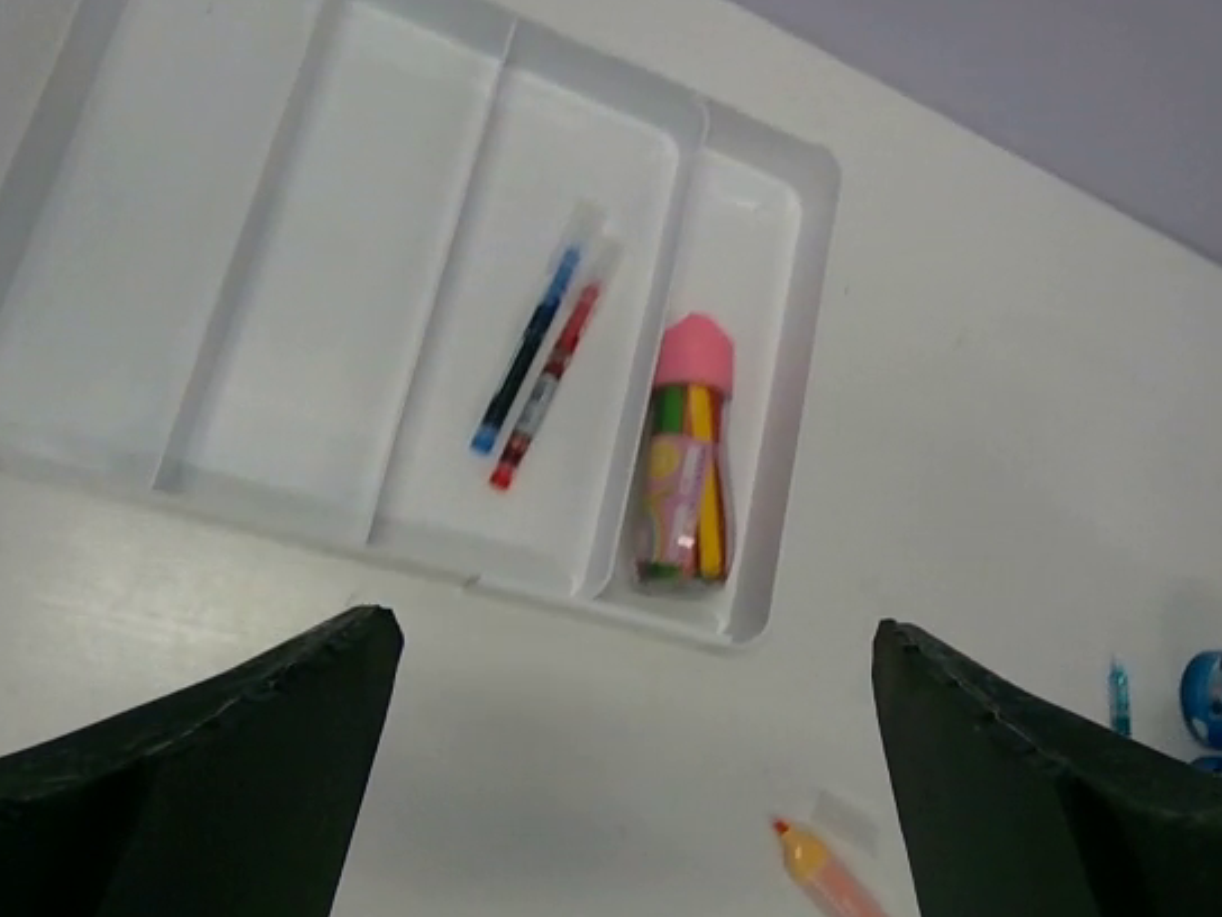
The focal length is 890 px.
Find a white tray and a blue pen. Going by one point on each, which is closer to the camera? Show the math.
White tray: pixel (252, 279), depth ≈ 38.1 cm
Blue pen: pixel (587, 221), depth ≈ 44.2 cm
Comparison: 38.1 < 44.2
Answer: white tray
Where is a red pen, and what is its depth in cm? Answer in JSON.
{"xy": [533, 414], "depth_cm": 41.5}
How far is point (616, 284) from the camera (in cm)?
44.4
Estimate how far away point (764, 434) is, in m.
0.463
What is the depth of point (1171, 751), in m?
0.541
